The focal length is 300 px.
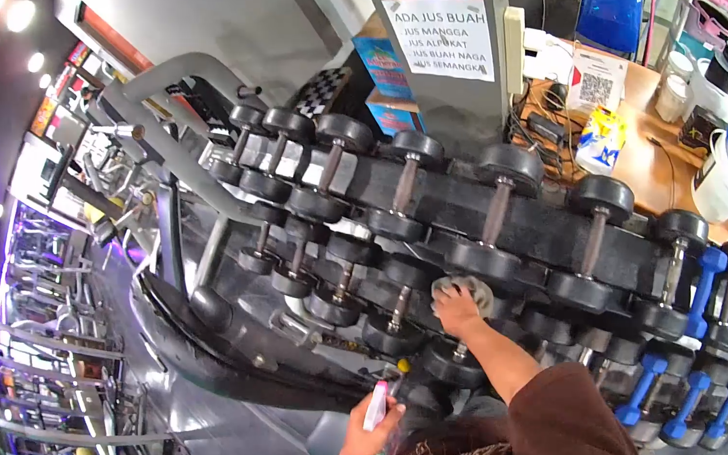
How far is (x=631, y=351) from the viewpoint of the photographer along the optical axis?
47.7 cm

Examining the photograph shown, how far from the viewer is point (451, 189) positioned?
2.127ft

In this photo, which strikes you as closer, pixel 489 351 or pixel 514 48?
pixel 489 351

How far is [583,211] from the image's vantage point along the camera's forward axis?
1.647 feet

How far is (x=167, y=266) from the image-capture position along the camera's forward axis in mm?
1821

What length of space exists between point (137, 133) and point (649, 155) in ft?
4.73

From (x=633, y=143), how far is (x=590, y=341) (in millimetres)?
545

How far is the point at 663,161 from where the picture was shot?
19.47 inches

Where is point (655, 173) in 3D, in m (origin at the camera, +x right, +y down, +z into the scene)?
(0.767, -0.145, 0.503)

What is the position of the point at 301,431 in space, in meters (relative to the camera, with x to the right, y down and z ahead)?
(-0.409, 1.215, 1.478)

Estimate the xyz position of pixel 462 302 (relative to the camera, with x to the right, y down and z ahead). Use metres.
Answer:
(0.217, 0.169, 0.634)

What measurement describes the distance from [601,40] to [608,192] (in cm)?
146.0

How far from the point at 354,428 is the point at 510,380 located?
0.25 m

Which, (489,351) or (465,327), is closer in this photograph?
(489,351)

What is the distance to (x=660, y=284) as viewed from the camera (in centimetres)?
37.8

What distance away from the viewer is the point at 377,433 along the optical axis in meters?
0.39

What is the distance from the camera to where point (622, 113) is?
1.889ft

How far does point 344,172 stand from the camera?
79.2 cm

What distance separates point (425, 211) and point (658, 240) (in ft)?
1.87

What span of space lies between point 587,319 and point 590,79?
0.61 metres
